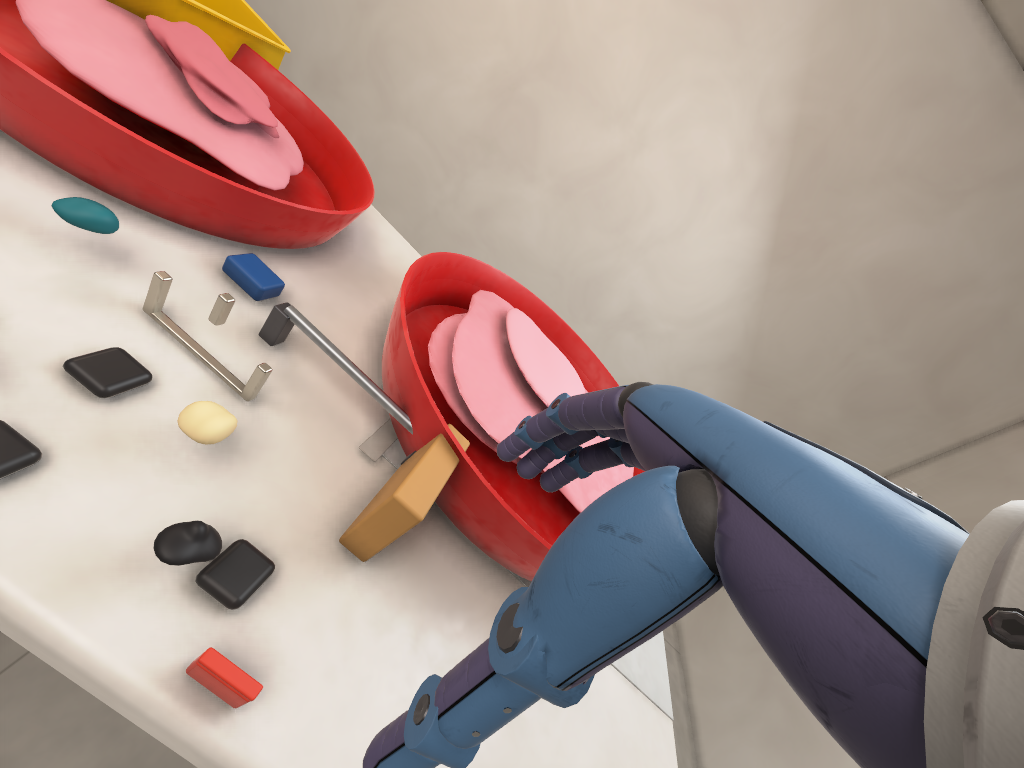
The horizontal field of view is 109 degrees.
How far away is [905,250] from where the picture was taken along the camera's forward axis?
1561 millimetres

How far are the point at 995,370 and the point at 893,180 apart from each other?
3.346ft

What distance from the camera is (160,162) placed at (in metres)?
0.427

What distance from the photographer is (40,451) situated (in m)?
0.282

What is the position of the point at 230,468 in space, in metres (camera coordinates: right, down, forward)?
(-0.291, 0.087, 0.376)

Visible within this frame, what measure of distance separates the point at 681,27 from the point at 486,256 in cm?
121.9

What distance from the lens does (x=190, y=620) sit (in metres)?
0.293

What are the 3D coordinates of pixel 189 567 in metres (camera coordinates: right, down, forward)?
(-0.275, 0.157, 0.311)

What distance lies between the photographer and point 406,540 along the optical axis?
0.465 m

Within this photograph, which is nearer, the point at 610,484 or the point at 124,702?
the point at 124,702

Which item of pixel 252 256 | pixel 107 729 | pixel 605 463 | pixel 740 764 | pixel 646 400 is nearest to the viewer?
pixel 646 400

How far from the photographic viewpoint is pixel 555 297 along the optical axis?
2006 millimetres

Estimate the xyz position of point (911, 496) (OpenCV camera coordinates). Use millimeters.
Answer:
(68, 19, 62)

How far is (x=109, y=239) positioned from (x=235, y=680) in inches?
19.73

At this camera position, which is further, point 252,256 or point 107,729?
point 107,729

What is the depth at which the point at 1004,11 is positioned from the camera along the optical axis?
1.210 m

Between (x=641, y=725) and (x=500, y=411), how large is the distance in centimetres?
52.3

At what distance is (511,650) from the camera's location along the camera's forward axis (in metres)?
0.089

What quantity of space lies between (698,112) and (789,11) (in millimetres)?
390

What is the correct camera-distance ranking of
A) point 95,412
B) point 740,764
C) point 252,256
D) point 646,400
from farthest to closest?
point 740,764 → point 252,256 → point 95,412 → point 646,400

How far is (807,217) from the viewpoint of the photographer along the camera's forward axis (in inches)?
62.82

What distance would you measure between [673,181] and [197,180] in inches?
70.19

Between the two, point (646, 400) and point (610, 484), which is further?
point (610, 484)
